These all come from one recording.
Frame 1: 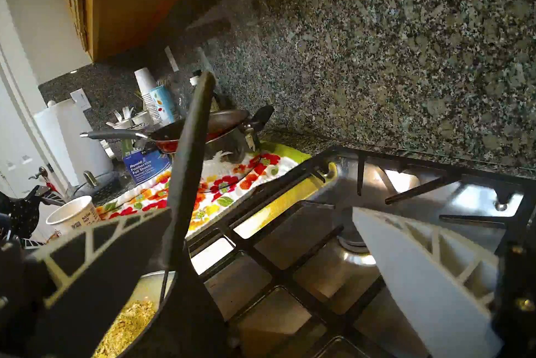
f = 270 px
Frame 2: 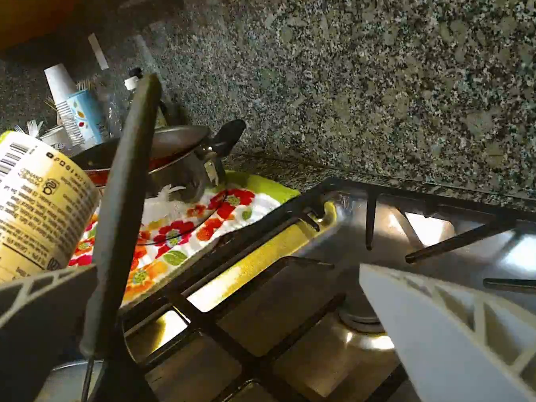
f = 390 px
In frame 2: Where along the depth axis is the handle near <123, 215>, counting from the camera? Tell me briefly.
Around 15.6 centimetres.

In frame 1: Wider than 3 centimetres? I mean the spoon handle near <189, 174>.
No.

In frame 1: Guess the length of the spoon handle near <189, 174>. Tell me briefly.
About 12.3 centimetres.

